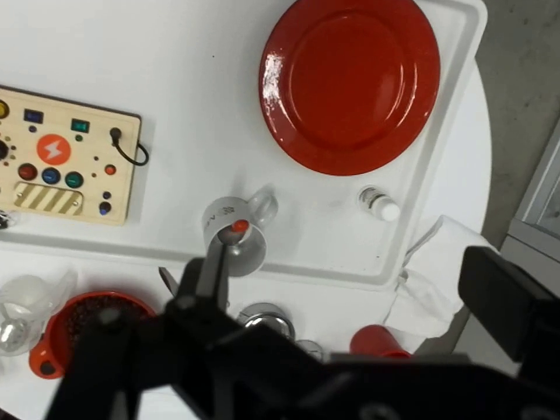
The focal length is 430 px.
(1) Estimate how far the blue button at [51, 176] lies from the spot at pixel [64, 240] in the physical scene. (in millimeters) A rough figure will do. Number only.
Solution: 106
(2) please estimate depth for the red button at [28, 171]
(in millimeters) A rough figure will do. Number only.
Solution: 518
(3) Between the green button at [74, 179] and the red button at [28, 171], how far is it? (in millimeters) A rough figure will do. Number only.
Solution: 55
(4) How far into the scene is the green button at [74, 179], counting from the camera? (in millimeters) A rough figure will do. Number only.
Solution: 532
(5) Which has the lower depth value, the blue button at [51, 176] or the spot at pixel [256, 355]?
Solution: spot at pixel [256, 355]
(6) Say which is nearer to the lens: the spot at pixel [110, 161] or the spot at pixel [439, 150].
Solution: spot at pixel [110, 161]
